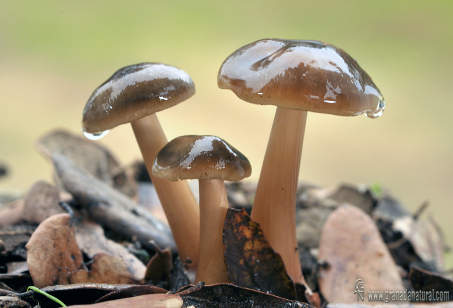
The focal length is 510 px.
depth of the point at 153,205
approximately 22.0 cm
Distance of the mushroom stem at 281,188 from the lens?
approximately 14.3 cm
Estimate the camera's range to the brown dry leaf at 354,256.
approximately 17.0 cm
How far away from the viewer does the mushroom at 294,97 sit?
approximately 11.8 cm
